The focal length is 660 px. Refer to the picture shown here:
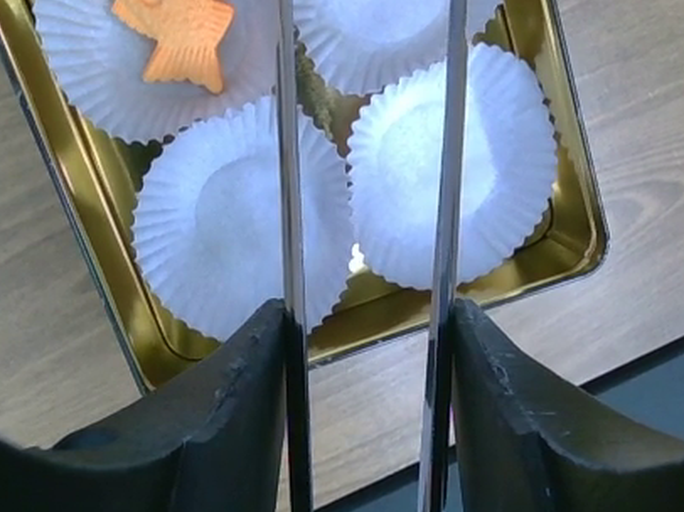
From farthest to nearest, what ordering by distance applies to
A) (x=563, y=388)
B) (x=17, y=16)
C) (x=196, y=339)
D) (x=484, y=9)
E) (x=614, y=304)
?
(x=614, y=304), (x=196, y=339), (x=484, y=9), (x=17, y=16), (x=563, y=388)

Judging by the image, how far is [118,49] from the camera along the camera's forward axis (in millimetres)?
235

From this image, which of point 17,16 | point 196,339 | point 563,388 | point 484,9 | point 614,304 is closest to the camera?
point 563,388

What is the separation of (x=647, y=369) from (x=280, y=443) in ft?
0.751

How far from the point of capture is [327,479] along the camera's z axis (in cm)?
29.7

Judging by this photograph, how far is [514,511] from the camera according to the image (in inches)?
3.22

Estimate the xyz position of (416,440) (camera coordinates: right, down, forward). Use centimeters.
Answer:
(3.4, 8.3, 29.8)

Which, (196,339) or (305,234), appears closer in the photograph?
(305,234)

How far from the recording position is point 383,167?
0.255 metres

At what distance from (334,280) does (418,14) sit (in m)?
0.105

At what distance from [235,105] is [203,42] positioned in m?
0.024

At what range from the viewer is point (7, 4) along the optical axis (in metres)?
0.202

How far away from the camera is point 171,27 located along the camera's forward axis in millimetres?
230

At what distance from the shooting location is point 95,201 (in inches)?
9.31

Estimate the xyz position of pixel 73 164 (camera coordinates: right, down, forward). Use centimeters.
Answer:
(-8.9, -3.0, 22.1)

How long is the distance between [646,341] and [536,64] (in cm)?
14.3

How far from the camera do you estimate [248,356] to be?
0.358 feet

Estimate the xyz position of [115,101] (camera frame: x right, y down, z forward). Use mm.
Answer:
(-78, -54, 231)

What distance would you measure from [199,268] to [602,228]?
0.150 meters

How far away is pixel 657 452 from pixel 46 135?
0.634 feet

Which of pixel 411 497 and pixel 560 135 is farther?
pixel 411 497

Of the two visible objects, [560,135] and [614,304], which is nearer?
[560,135]

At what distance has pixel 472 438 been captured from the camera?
0.114m
